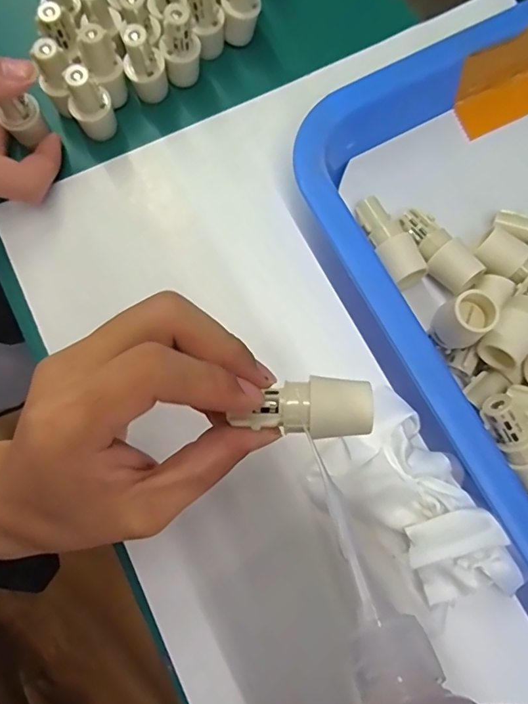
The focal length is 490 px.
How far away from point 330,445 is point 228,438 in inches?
3.82

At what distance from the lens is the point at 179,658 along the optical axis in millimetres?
237

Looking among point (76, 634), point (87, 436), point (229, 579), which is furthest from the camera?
point (76, 634)

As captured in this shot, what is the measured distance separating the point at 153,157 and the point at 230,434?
19.9 centimetres

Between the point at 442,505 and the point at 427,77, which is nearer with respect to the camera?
the point at 442,505

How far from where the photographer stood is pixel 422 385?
0.763ft

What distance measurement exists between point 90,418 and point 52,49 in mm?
228

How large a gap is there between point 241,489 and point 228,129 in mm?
211

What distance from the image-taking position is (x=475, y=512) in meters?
0.225

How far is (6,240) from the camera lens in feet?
0.926

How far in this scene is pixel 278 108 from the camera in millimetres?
291

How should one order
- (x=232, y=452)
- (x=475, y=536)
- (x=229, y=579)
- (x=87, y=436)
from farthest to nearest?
(x=229, y=579), (x=475, y=536), (x=232, y=452), (x=87, y=436)

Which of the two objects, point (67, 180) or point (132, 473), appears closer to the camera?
point (132, 473)

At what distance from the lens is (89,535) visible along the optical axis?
0.179 metres

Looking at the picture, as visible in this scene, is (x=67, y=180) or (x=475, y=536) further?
(x=67, y=180)

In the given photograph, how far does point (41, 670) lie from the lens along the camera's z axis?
37.2 centimetres

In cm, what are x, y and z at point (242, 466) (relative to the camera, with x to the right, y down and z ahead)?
(-1.1, 6.0, 25.6)

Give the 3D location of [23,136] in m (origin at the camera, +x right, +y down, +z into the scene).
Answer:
(-0.140, -0.125, 0.283)

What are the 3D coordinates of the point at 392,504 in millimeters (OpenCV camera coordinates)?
(62, 74, 236)

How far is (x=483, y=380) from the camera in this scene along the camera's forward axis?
0.251 meters

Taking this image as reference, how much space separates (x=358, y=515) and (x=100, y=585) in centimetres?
27.1

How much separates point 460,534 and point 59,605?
337 millimetres

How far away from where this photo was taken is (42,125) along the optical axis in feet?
0.935
